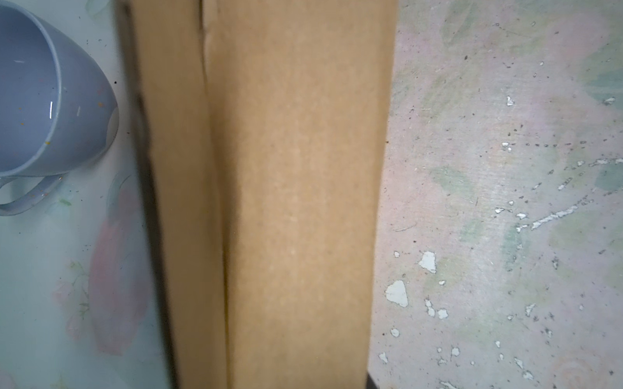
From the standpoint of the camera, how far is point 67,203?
0.832ft

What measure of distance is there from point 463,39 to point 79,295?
1.388ft

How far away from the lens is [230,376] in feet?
0.212

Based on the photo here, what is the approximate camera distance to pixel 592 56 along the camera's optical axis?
0.205 meters

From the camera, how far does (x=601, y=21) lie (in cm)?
20.4

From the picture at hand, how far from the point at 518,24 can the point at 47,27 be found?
341mm

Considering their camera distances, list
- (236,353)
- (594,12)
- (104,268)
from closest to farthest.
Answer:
(236,353) → (594,12) → (104,268)

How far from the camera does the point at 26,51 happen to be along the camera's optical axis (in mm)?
196

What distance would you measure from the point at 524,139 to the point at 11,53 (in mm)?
408

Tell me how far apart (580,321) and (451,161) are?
0.147m

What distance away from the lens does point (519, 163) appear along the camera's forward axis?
0.213 m

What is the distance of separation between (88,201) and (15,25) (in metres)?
0.145

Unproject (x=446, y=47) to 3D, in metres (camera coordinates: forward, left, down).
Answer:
(0.213, -0.104, -0.107)

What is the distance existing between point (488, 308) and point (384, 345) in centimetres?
8.7

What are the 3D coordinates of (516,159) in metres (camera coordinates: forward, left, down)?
(0.213, -0.155, -0.025)

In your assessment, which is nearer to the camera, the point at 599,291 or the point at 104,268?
the point at 599,291

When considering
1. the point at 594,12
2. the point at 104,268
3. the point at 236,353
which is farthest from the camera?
the point at 104,268

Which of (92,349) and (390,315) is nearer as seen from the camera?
(390,315)

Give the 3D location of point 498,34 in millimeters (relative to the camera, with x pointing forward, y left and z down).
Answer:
(210, -139, -112)

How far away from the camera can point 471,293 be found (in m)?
0.221

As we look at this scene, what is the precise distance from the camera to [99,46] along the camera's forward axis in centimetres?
24.1

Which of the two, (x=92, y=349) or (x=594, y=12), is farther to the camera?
(x=92, y=349)

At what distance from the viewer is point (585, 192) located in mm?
210
